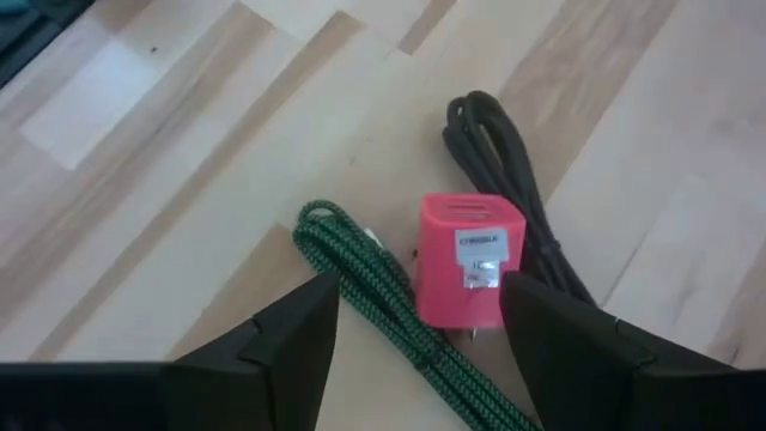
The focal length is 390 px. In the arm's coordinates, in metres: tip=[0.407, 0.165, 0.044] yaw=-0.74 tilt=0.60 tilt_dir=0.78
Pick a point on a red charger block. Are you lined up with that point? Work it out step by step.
Red charger block: at (470, 275)
Spot straight below the gripper: (412, 290)
Gap right in the picture ~ 0.018 m
Gap up in the picture ~ 0.004 m
Picture right, in the arm's axes = (cos(yaw), sin(yaw)) = (cos(-0.74), sin(-0.74)) = (0.738, -0.674)
Picture up, in the arm's axes = (-sin(yaw), cos(yaw)) = (0.674, 0.738)
Move = gap right * picture right + gap up * picture up = 0.018 * (0.738, -0.674) + 0.004 * (0.674, 0.738) = (0.016, -0.009) m
Goal = tip + move = (0.407, 0.165) + (0.016, -0.009) = (0.423, 0.156) m
Length of the move = sqrt(0.016**2 + (-0.009)**2) = 0.018 m
Lined up (within 0.02 m)? 0.018 < 0.02, so yes
